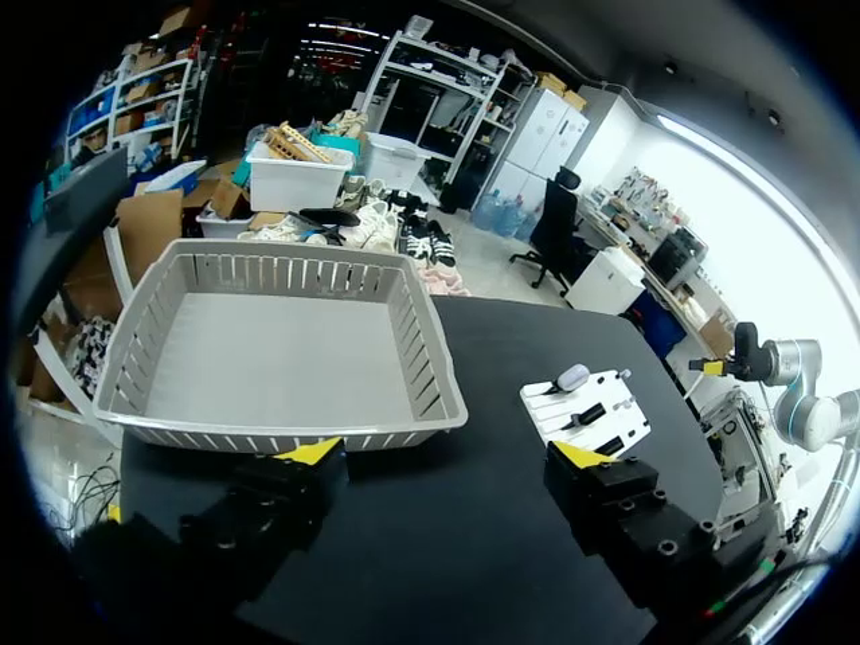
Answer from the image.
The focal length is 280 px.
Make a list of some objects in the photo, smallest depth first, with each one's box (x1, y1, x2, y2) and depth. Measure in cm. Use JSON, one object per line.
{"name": "gray plastic basket", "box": [94, 239, 468, 453], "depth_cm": 25.2}
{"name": "white plastic board", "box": [520, 370, 650, 457], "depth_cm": 37.3}
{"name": "white plastic bin", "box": [247, 142, 353, 212], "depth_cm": 76.9}
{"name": "black and white sneaker", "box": [399, 215, 433, 261], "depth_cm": 93.8}
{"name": "black and white sneaker", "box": [426, 220, 456, 267], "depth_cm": 96.9}
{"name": "cardboard box", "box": [211, 177, 250, 220], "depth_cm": 103.2}
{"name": "white plastic bin", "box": [360, 133, 431, 191], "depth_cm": 115.2}
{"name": "black office chair", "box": [509, 168, 583, 297], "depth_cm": 236.0}
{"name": "white refrigerator", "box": [486, 90, 589, 212], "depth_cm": 249.3}

